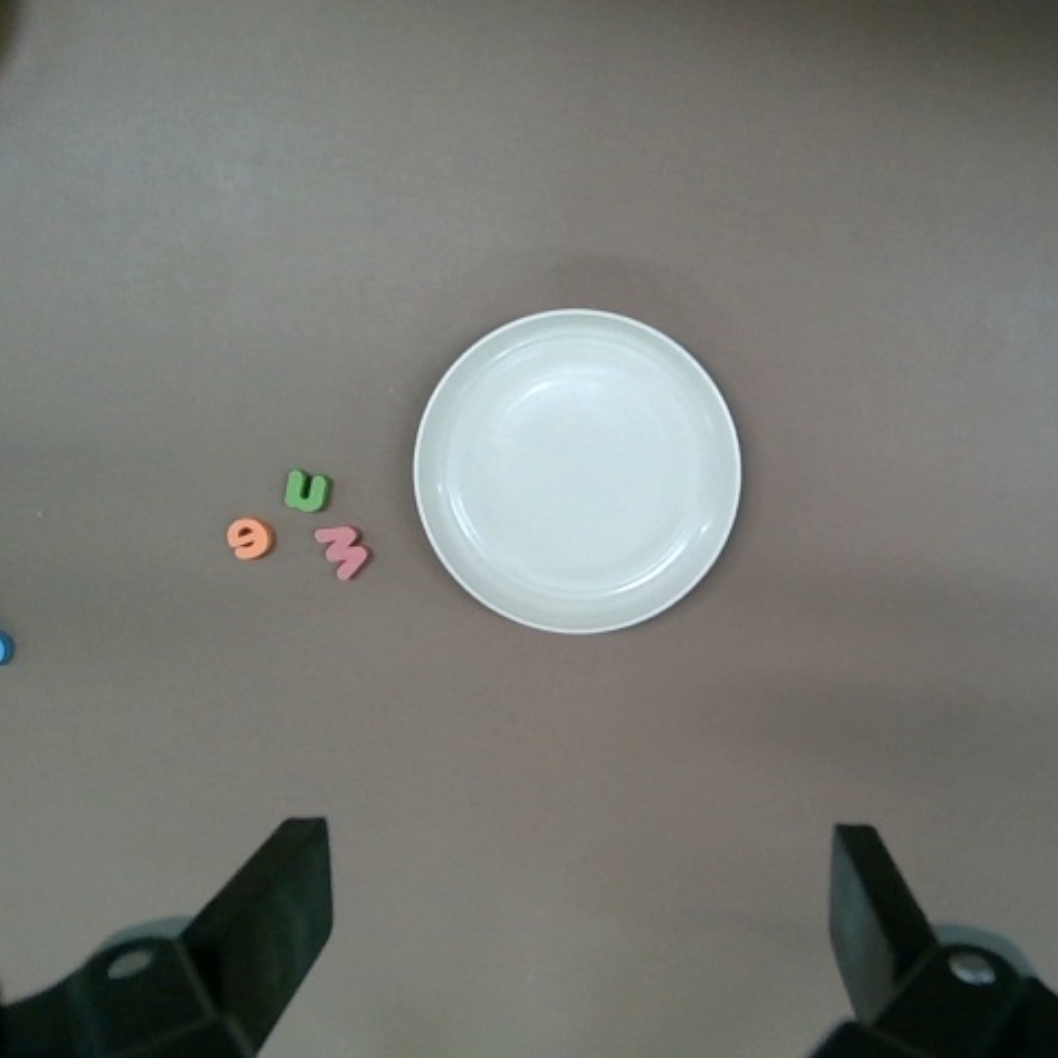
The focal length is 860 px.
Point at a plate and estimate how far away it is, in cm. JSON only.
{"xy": [578, 457], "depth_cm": 53.5}
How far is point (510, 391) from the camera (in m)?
0.524
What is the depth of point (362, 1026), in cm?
61.3
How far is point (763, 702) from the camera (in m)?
0.572
